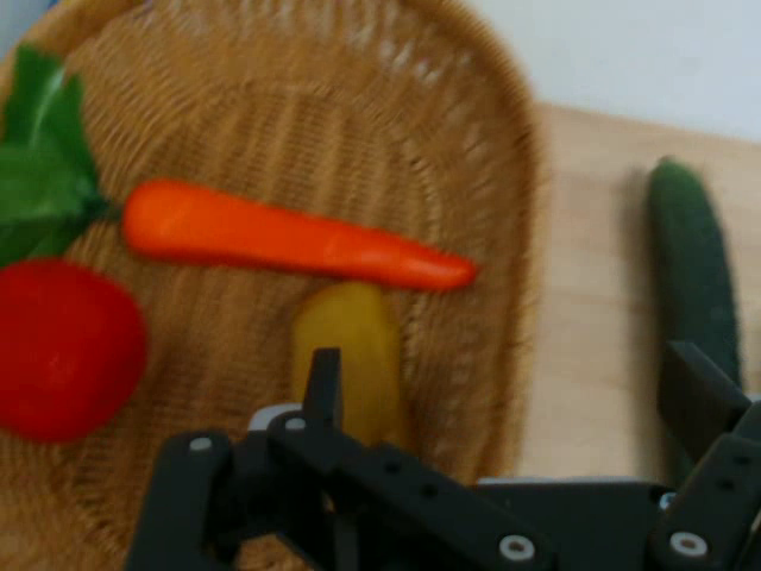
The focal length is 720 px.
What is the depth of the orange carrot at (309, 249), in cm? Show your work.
Real size ≈ 17.3 cm
Endpoints: (124, 212), (471, 282)
Size in the image = √((471 − 124)² + (282 − 212)²) = 354 px
Depth = focal length × real size / size in the image = 720 × 17.3 / 354 = 35.2 cm
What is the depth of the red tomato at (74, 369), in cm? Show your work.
Real size ≈ 7.7 cm
Endpoints: (74, 264), (74, 440)
Size in the image = 440 − 264 = 176 px
Depth = focal length × real size / size in the image = 720 × 7.7 / 176 = 31.5 cm
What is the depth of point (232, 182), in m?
0.397
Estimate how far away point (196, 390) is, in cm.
35.5
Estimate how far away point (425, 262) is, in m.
0.360
